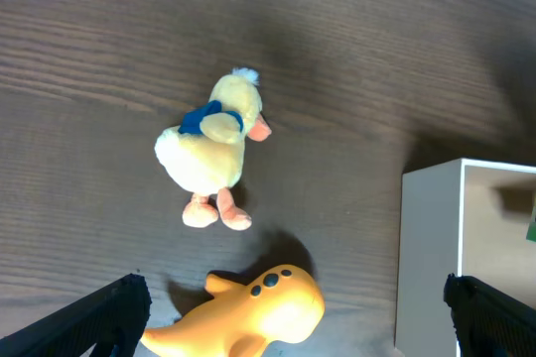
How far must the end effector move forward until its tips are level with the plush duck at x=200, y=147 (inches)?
about 7.1 in
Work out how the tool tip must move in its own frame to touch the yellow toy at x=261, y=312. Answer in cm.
2.8 cm left, 14.0 cm down, 11.6 cm forward
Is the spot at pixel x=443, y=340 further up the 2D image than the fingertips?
no
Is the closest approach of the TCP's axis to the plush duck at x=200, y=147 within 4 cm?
no
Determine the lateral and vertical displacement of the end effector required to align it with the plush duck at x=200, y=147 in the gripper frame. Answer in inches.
3.1 in left, 0.8 in down
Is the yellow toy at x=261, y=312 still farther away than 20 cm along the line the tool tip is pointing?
no
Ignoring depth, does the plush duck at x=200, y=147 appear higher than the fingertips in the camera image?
yes
